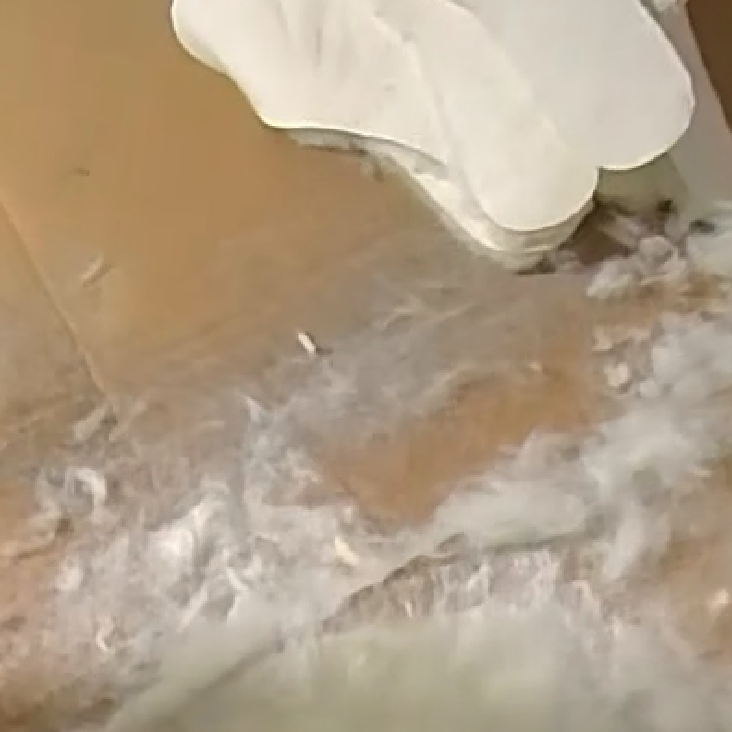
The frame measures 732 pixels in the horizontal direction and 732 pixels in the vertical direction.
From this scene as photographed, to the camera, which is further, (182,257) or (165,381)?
(182,257)

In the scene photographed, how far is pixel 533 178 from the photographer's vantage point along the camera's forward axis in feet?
1.78

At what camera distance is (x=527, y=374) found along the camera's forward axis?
530mm

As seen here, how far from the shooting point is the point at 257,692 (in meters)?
0.41

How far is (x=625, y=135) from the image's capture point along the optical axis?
20.66 inches

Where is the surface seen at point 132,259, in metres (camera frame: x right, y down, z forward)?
(-0.126, -0.057, 0.577)

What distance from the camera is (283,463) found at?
50.2cm

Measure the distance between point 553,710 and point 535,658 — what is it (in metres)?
0.02

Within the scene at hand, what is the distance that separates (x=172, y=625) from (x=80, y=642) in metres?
0.04

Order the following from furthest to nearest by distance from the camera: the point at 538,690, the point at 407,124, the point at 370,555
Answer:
the point at 407,124
the point at 370,555
the point at 538,690

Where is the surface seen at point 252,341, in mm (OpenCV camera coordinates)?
(-58, -13, 544)

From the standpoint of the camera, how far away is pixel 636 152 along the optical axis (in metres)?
0.53

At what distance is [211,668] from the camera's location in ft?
1.38

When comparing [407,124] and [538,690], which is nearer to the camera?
[538,690]

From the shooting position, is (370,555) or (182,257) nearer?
(370,555)

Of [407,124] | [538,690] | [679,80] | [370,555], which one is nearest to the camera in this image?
[538,690]

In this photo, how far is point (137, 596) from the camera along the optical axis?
1.540 feet

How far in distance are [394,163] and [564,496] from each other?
0.25 metres

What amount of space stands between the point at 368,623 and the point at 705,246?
285mm

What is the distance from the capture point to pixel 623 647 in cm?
40.6

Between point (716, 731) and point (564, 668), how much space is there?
57 mm

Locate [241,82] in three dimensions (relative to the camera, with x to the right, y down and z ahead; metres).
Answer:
(-0.075, -0.171, 0.651)

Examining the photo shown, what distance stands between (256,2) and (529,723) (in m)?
0.43
